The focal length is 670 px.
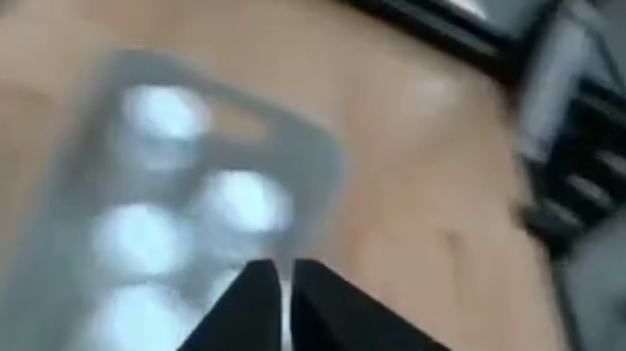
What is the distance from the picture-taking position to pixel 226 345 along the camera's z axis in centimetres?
7.4

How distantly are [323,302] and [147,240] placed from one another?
0.641 ft

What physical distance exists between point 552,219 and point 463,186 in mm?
85

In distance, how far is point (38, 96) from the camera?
386 mm

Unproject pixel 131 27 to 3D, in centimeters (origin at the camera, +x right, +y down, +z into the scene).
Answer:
(-13.3, -10.8, 47.2)

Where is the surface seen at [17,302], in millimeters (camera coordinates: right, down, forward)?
(-139, 60, 299)

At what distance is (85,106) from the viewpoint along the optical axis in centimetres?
40.1

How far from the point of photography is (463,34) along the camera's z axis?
27.73 inches

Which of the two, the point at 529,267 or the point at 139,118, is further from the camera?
the point at 529,267

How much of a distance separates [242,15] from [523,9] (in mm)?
300

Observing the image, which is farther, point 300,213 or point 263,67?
point 263,67

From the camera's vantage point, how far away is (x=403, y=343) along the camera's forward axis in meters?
0.08

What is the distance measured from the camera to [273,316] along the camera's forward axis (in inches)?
3.33

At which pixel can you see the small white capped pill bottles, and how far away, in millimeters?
(137,240), 268 millimeters

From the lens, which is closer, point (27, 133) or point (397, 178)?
point (27, 133)

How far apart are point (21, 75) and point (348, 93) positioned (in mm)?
266

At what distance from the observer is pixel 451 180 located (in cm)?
55.0

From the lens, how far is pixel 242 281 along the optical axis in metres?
0.10
